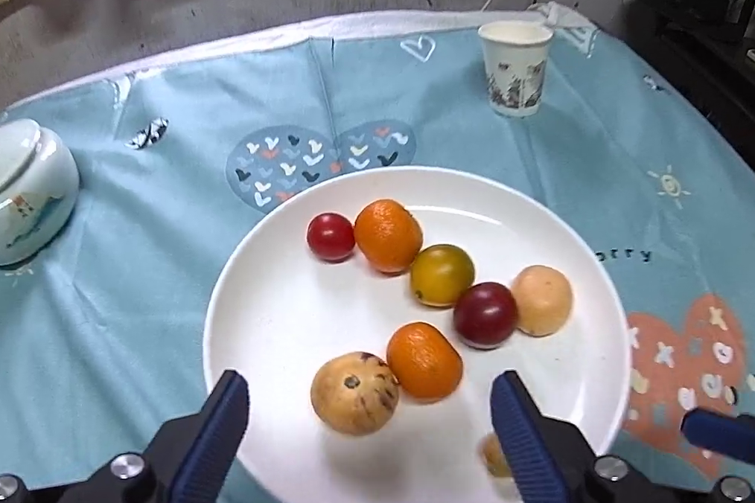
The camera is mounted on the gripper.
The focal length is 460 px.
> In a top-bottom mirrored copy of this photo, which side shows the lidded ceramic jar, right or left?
Left
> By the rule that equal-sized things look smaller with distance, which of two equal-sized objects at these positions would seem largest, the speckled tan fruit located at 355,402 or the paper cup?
The speckled tan fruit
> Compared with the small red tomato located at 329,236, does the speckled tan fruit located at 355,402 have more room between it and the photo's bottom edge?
No
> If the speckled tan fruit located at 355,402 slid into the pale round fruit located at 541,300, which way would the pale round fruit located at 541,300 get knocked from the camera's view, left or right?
Right
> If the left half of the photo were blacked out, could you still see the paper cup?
Yes
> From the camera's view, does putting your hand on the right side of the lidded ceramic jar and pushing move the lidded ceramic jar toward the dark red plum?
No
